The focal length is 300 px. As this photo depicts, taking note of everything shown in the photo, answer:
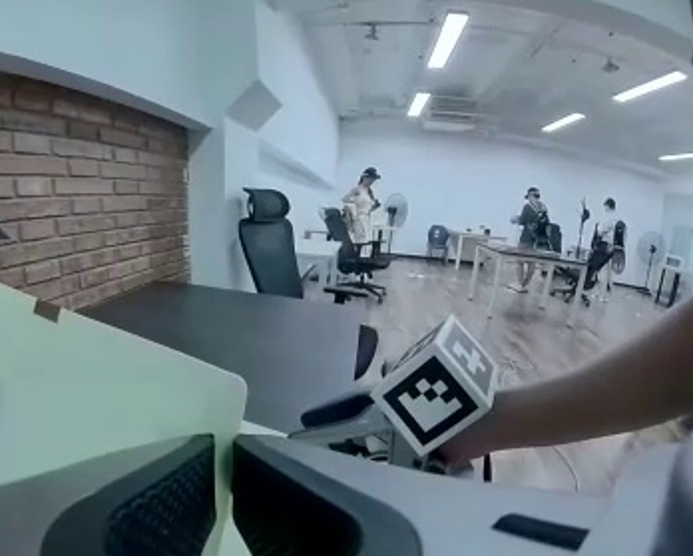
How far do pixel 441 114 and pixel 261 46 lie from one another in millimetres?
4989

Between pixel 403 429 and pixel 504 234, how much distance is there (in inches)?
250.46

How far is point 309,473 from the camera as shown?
7.6 cm

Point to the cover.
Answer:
(94, 405)

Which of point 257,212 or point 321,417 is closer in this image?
point 321,417

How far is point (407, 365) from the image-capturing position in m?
0.230

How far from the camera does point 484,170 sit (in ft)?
18.434

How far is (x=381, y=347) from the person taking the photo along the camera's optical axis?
256.1 centimetres

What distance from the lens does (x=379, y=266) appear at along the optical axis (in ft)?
12.619

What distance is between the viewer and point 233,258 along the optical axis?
1.384 metres

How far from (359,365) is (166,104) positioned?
51.34 inches

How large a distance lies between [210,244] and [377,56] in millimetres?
3840

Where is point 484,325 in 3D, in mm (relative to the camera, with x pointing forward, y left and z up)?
(3294, -1475, -483)

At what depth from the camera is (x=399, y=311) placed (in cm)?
344.5

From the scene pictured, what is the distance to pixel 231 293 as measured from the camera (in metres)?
1.030

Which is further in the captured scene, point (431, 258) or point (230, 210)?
point (431, 258)

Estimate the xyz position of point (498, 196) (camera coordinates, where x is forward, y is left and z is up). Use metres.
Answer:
(5.691, -2.862, 1.463)

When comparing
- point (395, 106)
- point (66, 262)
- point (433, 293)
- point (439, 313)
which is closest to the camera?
point (66, 262)
